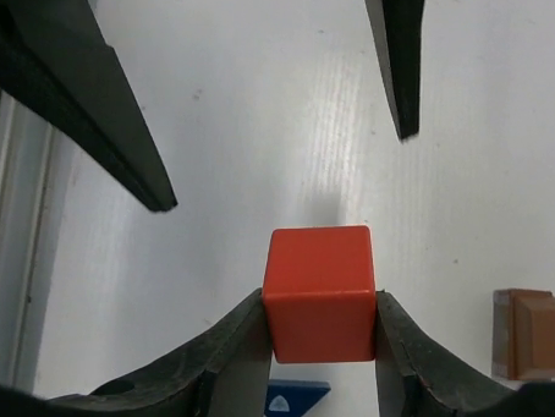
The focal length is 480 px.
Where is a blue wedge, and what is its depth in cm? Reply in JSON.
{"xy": [295, 400], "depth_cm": 29.6}
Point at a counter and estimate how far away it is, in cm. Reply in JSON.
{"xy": [551, 133], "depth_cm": 36.3}
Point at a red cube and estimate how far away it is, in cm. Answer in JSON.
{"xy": [319, 292], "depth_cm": 12.5}
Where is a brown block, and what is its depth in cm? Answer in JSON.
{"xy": [533, 335], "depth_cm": 28.6}
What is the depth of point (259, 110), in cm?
35.0
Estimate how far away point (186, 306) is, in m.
0.328
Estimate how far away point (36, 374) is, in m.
0.316
